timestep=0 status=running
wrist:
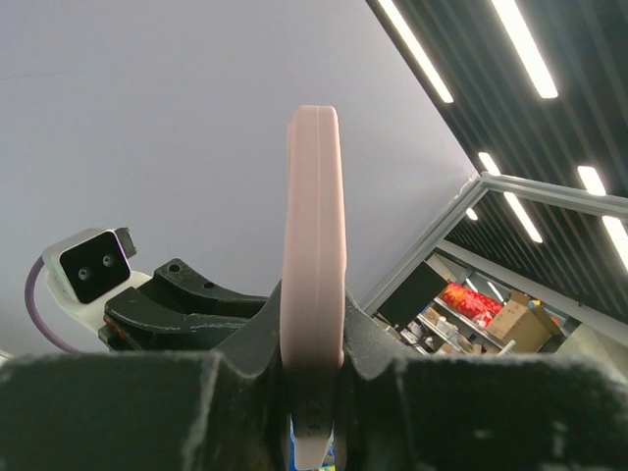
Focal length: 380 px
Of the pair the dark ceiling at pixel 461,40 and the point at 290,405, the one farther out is the dark ceiling at pixel 461,40.
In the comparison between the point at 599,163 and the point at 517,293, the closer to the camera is the point at 599,163.
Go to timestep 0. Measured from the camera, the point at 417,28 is 2.6 meters away.
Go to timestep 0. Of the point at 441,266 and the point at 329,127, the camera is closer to the point at 329,127.
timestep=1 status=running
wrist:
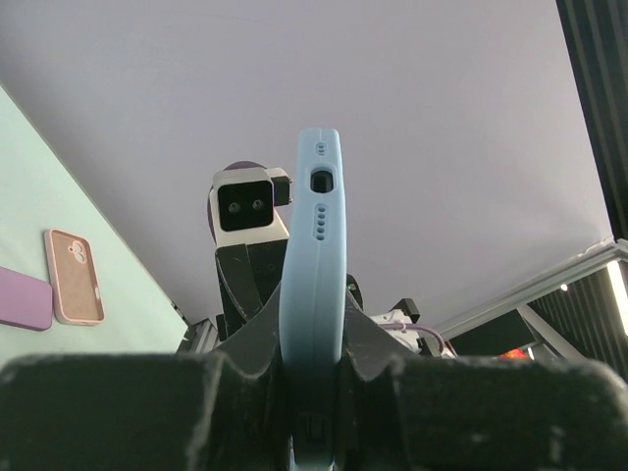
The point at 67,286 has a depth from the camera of 0.5 meters.
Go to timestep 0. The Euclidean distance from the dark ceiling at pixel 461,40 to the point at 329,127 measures 2.8 meters.
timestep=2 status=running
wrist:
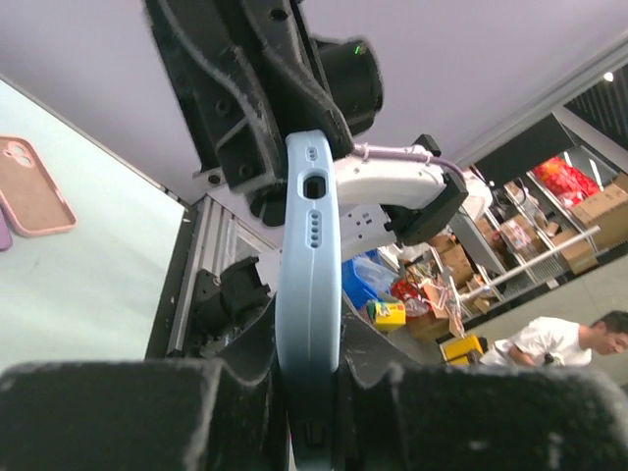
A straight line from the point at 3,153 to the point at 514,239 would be 4.4 meters long.
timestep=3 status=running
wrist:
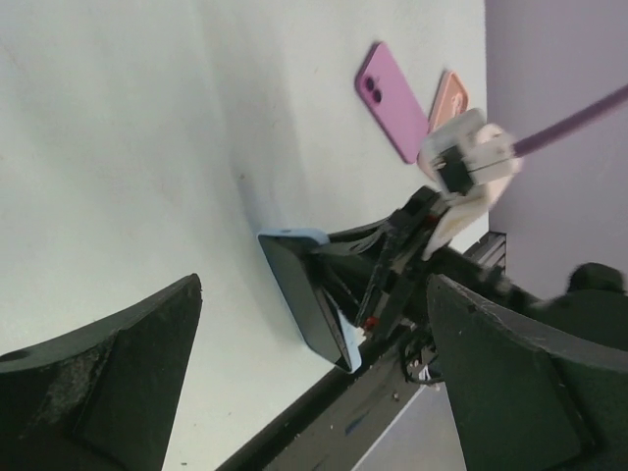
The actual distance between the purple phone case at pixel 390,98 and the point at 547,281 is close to 0.6 meters.
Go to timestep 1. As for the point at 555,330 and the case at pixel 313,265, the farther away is the point at 555,330.
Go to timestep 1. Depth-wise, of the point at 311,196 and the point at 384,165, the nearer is the point at 311,196.
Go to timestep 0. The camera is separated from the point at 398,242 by 1.0 meters.
